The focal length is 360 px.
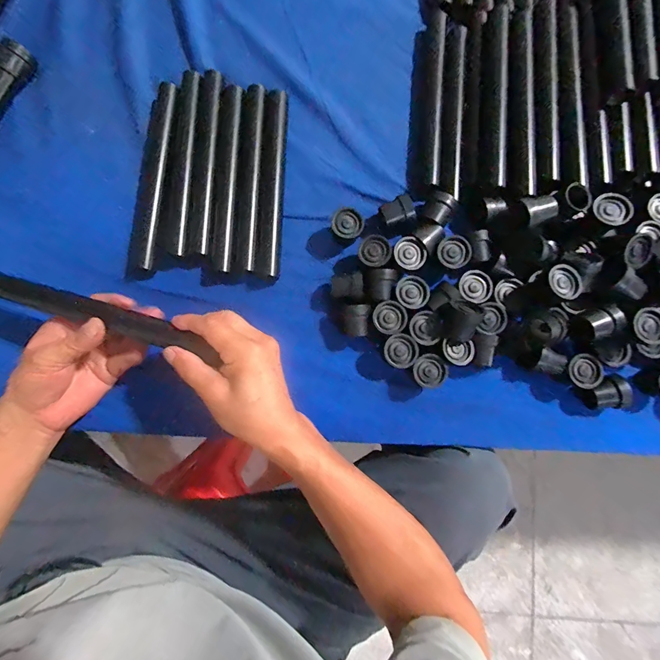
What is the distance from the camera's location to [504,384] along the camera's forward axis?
39.2cm

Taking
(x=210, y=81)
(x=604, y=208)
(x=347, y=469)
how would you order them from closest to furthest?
(x=347, y=469)
(x=604, y=208)
(x=210, y=81)

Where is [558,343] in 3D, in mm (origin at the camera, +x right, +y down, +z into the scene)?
(230, 13, 373)

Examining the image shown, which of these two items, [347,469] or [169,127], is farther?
[169,127]

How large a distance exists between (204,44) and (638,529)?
4.509 ft

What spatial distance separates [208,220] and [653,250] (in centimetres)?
46.1

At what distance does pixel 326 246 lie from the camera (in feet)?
1.363

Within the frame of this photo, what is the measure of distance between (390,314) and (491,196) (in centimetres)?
17.2

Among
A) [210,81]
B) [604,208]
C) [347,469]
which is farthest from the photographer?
[210,81]

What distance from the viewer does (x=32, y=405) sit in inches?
12.51

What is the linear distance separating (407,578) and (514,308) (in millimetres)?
275

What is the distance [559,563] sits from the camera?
101.3cm

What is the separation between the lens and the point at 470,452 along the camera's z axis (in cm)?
38.7

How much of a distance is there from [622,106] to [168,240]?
0.514m

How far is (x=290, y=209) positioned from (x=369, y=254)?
0.106 m

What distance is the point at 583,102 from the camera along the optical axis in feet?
1.333

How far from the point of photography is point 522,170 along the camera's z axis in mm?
393

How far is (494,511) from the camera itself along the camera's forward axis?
0.372m

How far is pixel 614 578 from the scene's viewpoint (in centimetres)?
96.0

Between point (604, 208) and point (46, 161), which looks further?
point (46, 161)

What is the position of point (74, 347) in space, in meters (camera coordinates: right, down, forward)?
(-0.224, 0.015, 0.311)

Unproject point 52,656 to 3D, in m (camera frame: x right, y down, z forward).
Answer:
(-0.183, 0.215, 0.237)
